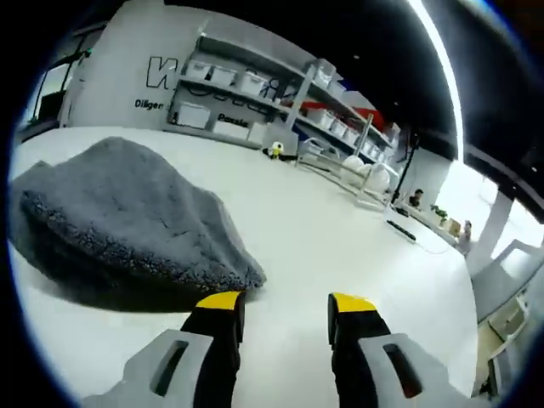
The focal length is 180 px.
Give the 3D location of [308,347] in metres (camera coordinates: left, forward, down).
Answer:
(-0.018, 0.098, 0.094)

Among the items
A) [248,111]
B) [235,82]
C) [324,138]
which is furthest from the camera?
[324,138]

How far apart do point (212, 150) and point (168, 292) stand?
23.51 inches

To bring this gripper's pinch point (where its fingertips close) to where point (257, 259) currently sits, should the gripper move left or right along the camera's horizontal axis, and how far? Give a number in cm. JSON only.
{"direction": "left", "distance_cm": 3.6}

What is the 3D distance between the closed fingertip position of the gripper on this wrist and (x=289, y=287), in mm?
26

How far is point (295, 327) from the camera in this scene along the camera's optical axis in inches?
4.42

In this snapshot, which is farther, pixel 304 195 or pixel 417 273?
pixel 304 195

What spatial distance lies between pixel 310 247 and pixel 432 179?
5.711 metres

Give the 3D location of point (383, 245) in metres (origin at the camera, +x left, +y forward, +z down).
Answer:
(-0.215, 0.336, 0.071)

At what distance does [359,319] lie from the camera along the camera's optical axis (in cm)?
7.1

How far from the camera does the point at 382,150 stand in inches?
155.31

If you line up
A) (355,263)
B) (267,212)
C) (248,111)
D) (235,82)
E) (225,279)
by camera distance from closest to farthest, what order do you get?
1. (225,279)
2. (355,263)
3. (267,212)
4. (235,82)
5. (248,111)

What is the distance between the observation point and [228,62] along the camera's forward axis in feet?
5.886

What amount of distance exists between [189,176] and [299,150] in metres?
2.235

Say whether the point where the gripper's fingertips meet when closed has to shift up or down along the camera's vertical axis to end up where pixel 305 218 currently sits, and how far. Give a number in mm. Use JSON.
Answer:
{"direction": "up", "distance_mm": 43}

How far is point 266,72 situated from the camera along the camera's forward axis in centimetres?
213.3

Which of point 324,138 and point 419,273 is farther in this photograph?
point 324,138

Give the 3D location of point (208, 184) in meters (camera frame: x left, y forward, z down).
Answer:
(0.129, 0.294, -0.048)

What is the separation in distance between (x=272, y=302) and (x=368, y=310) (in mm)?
77

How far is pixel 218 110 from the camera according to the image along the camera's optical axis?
2146 millimetres

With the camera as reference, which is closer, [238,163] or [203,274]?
[203,274]

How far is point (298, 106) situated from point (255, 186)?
82.40 inches

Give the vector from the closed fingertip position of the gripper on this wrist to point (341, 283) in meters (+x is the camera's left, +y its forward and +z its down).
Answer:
(-0.052, 0.050, 0.023)

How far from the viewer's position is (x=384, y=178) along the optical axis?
572 millimetres

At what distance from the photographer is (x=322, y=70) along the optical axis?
6.309ft

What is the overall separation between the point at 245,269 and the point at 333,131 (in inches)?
114.27

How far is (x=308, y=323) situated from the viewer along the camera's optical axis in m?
0.119
